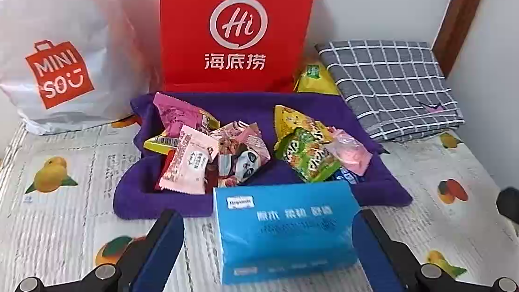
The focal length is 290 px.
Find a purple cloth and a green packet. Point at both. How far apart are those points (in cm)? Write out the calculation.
Purple cloth: at (136, 199), depth ≈ 29.0 cm
Green packet: at (308, 156), depth ≈ 36.6 cm
Offset across the image ≈ 20.1 cm
Depth offset = 36.6 − 29.0 = 7.6 cm
Distance = √(offset across the image² + depth offset²) = √(20.1² + 7.6²) = 21.5 cm
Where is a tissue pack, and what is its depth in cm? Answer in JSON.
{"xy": [274, 230], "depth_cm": 26.1}
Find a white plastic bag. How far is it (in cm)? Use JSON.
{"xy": [55, 34], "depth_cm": 27.1}
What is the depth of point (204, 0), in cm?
35.2
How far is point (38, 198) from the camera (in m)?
0.286
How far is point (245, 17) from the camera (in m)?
0.386
